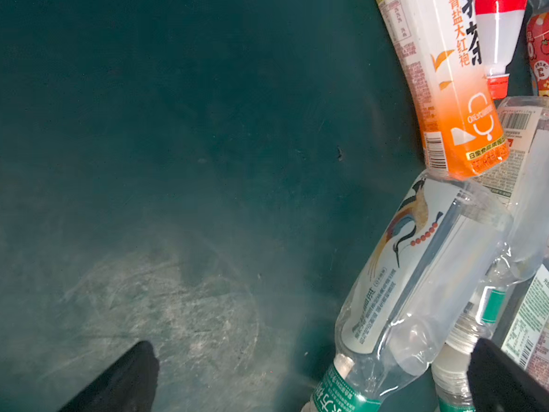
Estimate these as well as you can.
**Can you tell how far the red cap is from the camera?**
approximately 253mm

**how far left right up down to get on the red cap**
right 154mm, then up 25mm

